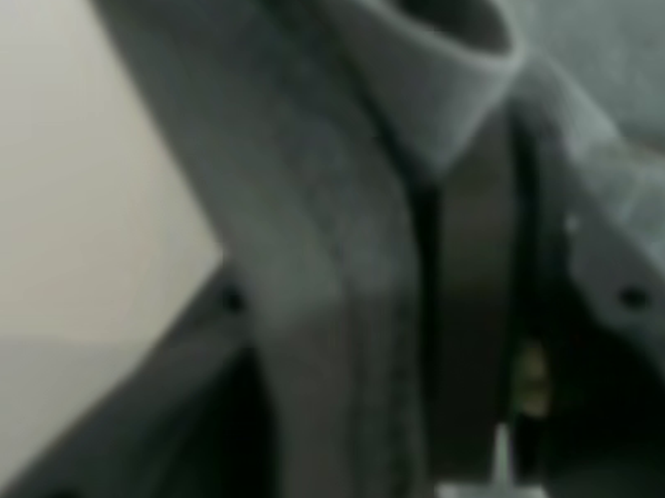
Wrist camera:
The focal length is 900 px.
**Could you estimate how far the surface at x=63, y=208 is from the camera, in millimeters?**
Roughly 148 millimeters

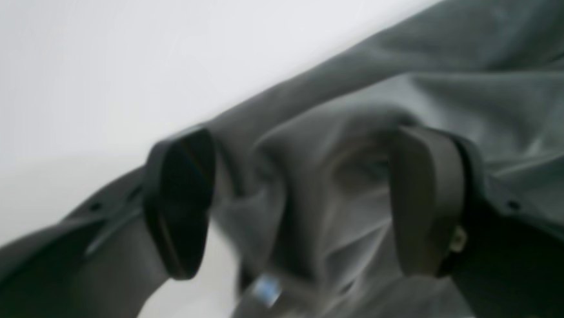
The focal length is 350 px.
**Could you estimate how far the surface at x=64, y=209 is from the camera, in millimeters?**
Roughly 189 millimeters

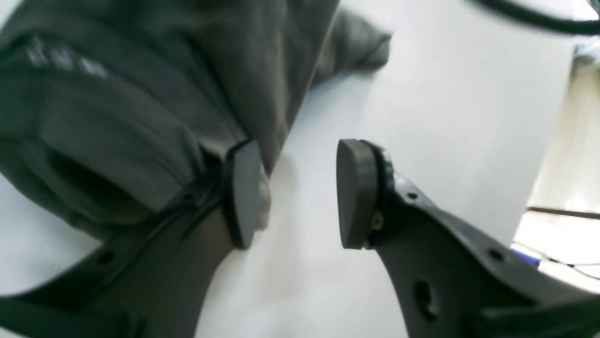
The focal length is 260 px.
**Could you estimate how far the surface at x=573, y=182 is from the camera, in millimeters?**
Roughly 1123 millimeters

